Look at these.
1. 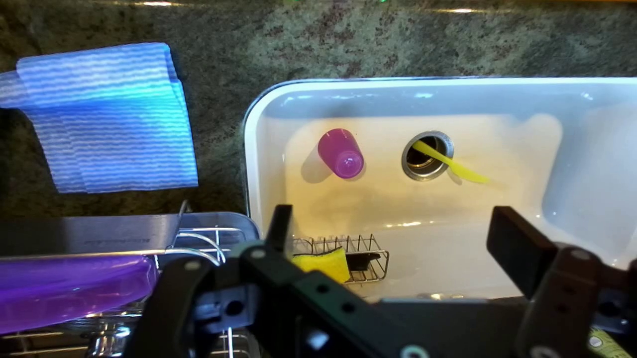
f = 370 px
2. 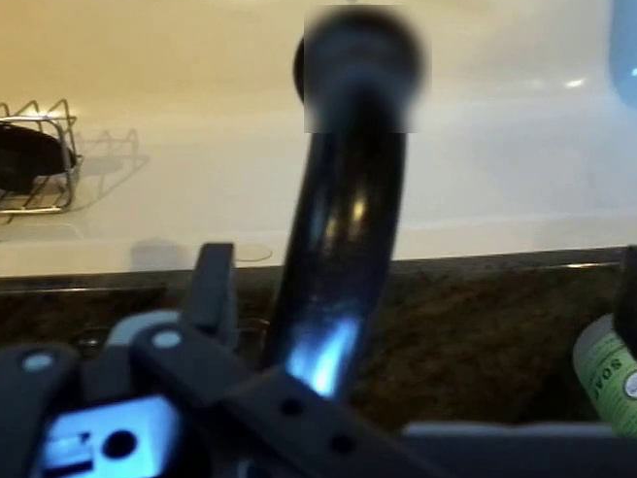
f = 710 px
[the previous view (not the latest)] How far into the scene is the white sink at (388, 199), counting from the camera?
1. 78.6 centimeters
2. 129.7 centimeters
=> 1
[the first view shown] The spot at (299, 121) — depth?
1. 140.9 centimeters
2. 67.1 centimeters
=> 2
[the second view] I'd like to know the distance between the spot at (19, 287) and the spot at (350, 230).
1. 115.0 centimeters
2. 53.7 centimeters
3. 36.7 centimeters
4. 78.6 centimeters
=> 3
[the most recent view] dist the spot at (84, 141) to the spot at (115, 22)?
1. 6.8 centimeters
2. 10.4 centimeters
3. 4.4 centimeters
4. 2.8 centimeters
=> 2
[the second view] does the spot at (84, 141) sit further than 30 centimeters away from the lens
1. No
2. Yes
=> 2
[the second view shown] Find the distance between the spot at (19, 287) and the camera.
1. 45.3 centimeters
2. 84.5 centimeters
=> 1
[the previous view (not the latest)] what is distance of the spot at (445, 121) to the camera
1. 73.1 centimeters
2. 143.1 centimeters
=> 1
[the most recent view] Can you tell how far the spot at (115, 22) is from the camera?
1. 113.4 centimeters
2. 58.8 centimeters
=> 2
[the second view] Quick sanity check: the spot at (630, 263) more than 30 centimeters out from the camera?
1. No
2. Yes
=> 1
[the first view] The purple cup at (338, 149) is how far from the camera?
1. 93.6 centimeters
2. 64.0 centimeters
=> 2
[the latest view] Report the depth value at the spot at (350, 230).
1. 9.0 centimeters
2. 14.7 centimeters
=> 2
